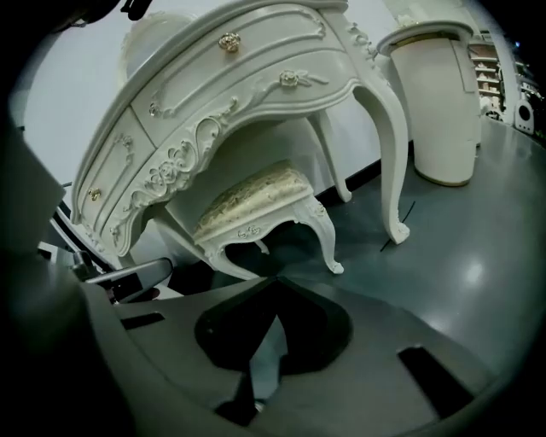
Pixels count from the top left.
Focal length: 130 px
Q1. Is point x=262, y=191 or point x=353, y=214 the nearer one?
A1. point x=262, y=191

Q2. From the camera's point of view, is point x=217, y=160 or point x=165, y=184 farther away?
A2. point x=217, y=160

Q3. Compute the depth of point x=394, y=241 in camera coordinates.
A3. 15.3 in

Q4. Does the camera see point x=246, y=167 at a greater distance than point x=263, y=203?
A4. yes

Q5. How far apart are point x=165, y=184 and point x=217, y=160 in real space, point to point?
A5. 15.6 in

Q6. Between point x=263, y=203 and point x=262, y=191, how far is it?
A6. 1.0 in

